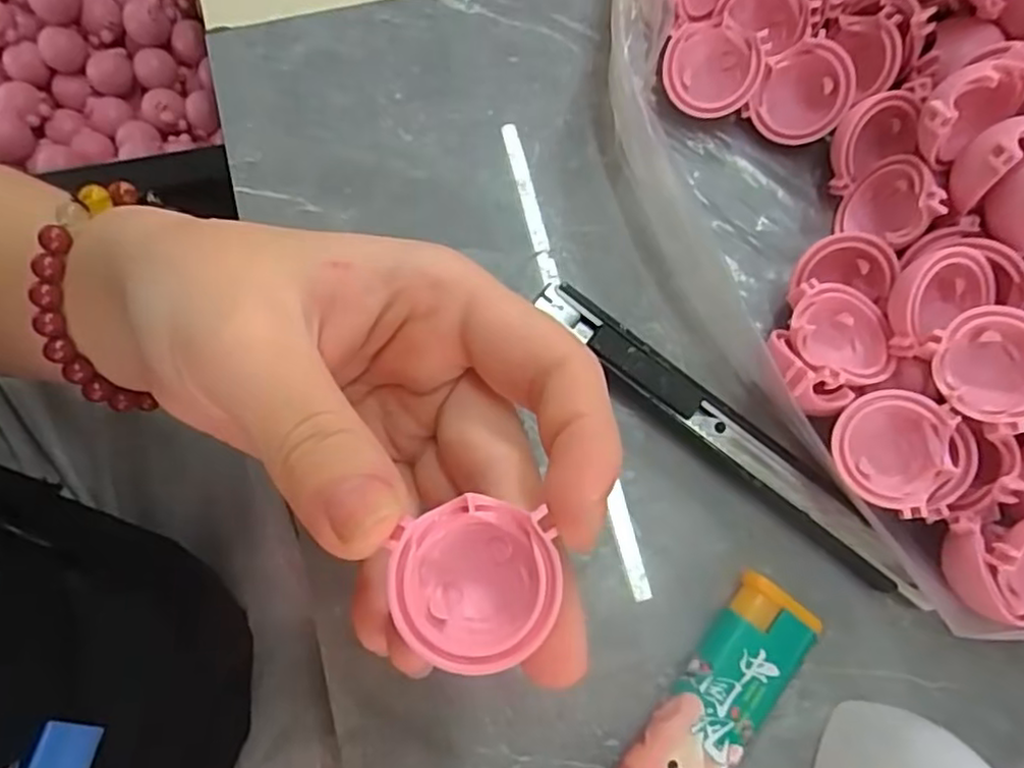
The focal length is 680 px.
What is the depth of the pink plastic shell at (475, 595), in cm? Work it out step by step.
Edge pixels: (474, 493), (474, 675)
Physical size parallel to the image plane ≈ 3.2 cm
Apparent size = 675 - 493 = 182 px
Depth = focal length * physical size / apparent size = 680 * 3.2 / 182 = 12.0 cm
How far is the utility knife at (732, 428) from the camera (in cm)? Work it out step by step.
Edge pixels: (542, 290), (929, 605)
Physical size parallel to the image plane ≈ 14.1 cm
Apparent size = sqrt((929 - 542)^2 + (605 - 290)^2) = 499 px
Depth = focal length * physical size / apparent size = 680 * 14.1 / 499 = 19.2 cm
